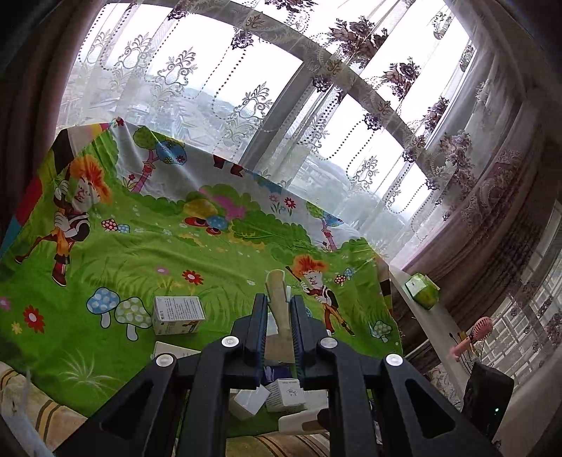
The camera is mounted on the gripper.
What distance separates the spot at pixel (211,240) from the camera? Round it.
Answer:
49cm
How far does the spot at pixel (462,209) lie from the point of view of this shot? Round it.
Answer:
80cm
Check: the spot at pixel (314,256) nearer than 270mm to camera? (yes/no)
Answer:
no
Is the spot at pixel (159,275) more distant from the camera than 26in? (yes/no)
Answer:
no
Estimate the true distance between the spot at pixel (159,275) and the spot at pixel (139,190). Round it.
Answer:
23cm
